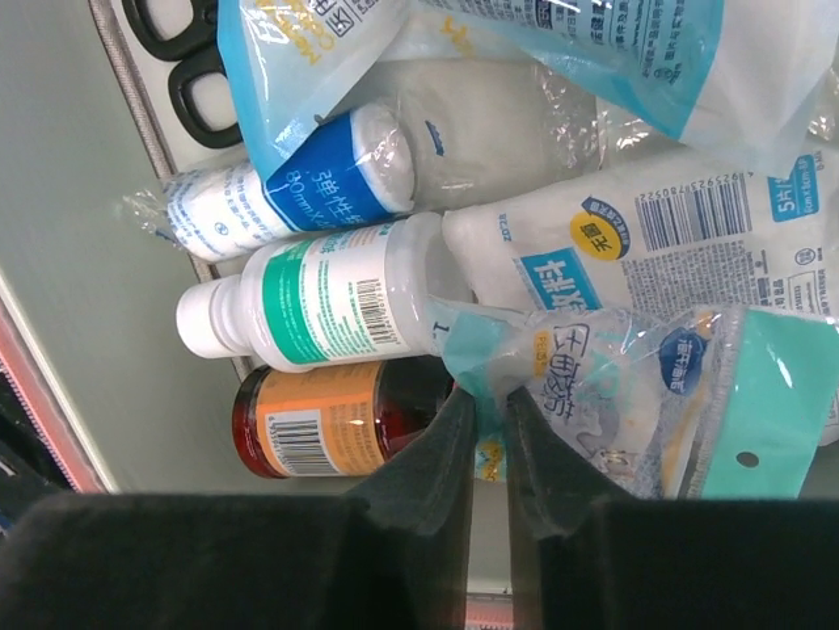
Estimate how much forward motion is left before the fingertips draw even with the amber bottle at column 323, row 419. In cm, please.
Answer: 1.6 centimetres.
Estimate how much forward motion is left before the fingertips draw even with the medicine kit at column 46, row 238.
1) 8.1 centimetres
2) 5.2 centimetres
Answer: 2
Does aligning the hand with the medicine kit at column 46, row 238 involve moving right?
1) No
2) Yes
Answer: 1
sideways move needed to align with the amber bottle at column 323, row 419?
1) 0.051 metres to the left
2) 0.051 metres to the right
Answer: 1
